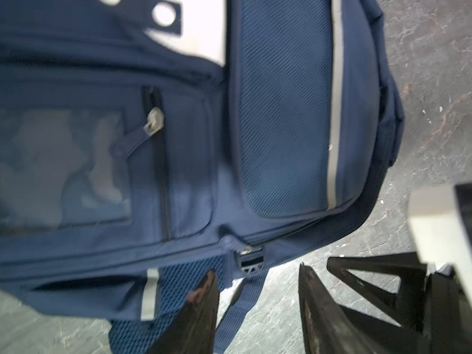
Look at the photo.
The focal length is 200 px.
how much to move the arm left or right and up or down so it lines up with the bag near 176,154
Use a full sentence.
In the plane at right angles to the fingers, the tool must move to align with the bag by 0.064 m to the left and 0.027 m up.
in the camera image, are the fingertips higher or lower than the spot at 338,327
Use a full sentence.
In the camera image, the fingertips appear higher than the spot at 338,327.
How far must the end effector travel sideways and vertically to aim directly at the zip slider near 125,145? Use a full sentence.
In the plane at right angles to the fingers, the tool must move to align with the zip slider near 125,145 by 0.098 m to the left and 0.037 m up.
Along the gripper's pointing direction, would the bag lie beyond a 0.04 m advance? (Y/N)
Y
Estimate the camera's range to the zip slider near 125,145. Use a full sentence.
In camera coordinates, the zip slider near 125,145 has a depth of 0.146 m.
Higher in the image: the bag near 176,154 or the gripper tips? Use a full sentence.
In the image, the bag near 176,154 appears higher than the gripper tips.
